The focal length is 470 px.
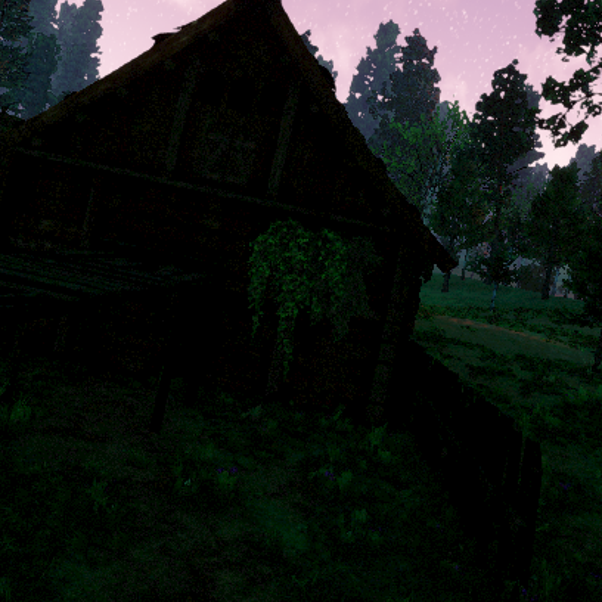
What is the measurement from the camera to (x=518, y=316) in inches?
1310

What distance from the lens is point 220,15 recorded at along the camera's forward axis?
8.44m

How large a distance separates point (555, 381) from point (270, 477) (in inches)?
388

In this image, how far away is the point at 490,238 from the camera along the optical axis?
145 ft

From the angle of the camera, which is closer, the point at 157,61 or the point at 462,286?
the point at 157,61

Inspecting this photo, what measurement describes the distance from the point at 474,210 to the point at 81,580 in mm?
47567

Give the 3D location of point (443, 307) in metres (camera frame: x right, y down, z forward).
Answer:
(11.44, 0.37, 37.07)

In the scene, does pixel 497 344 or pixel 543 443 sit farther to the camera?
pixel 497 344

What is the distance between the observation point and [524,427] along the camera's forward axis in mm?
8309

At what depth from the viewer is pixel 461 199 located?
44.7 meters

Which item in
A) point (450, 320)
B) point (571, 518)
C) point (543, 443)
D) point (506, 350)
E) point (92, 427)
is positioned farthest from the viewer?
point (450, 320)

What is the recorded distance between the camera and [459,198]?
146 ft

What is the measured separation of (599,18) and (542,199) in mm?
13772

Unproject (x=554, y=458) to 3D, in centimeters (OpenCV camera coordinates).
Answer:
(409, 247, 765)

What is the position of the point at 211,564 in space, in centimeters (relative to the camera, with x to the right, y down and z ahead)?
(-64, 194, 395)

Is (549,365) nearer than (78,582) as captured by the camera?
No

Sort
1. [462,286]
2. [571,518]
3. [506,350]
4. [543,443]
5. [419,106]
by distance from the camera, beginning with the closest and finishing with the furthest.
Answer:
[571,518]
[543,443]
[506,350]
[462,286]
[419,106]

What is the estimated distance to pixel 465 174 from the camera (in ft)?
145

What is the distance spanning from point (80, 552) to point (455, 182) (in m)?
46.8

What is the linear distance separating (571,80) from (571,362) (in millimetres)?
23944

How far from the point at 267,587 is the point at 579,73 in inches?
1501

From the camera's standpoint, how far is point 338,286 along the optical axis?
29.2 feet

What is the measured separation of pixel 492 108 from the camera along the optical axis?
1851 inches
